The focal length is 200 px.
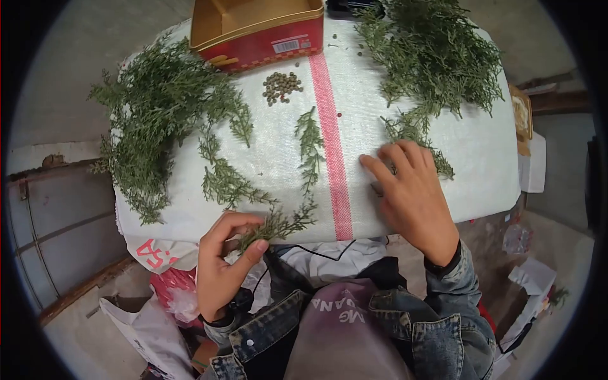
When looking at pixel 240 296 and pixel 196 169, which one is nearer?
pixel 240 296

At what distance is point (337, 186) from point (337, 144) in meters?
0.067

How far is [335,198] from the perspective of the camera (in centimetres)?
31.4

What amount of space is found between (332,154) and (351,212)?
3.93 inches

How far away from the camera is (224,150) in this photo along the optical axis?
0.310 m

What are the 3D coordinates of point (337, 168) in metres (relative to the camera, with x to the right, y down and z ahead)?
(0.054, -0.027, 0.308)

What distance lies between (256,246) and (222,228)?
0.150 ft

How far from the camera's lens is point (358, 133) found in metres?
0.298

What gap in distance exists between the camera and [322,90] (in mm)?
291

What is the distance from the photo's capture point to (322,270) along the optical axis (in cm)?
39.8

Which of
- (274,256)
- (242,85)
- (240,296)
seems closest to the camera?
(240,296)

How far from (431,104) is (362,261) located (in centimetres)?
35.7

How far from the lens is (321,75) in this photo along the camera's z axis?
0.287 metres

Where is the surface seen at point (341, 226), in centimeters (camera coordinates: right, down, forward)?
(6.4, 6.8, 32.1)

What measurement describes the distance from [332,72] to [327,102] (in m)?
0.056

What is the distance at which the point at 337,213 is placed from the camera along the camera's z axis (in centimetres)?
31.7

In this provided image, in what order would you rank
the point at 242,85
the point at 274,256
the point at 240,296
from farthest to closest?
the point at 274,256 > the point at 242,85 > the point at 240,296

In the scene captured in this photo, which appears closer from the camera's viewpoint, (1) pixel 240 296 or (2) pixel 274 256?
(1) pixel 240 296

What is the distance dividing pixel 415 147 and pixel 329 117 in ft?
0.471

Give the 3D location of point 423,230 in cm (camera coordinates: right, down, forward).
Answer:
(14.1, 5.2, 19.3)

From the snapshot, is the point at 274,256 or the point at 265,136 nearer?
the point at 265,136

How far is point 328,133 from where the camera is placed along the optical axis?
0.302m

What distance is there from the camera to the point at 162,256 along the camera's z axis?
2.196 ft
